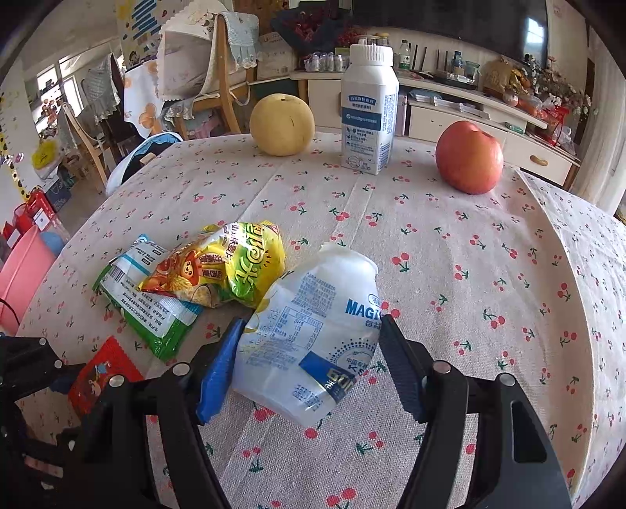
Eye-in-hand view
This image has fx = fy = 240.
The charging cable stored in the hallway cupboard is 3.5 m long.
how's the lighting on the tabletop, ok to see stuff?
Yes, it's bright enough to see the items on the table clearly.
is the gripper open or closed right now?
It's open, with the fingers spread apart.
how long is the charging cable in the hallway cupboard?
3.5 m
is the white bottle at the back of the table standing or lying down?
standing upright
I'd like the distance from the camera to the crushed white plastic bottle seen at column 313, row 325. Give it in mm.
109 mm.
